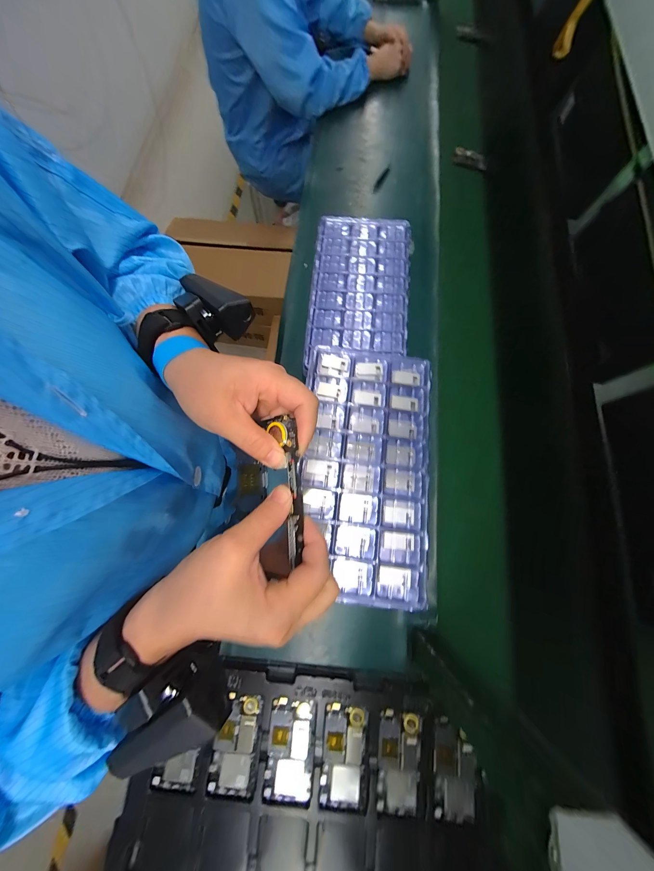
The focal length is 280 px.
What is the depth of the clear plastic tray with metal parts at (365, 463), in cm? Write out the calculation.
Edge pixels: (366, 353), (363, 604)
Real size ≈ 39.0 cm
Size in the image = sqrt((366 - 363)^2 + (604 - 353)^2) = 251 px
Distance = focal length * real size / size in the image = 280 * 39.0 / 251 = 43.5 cm
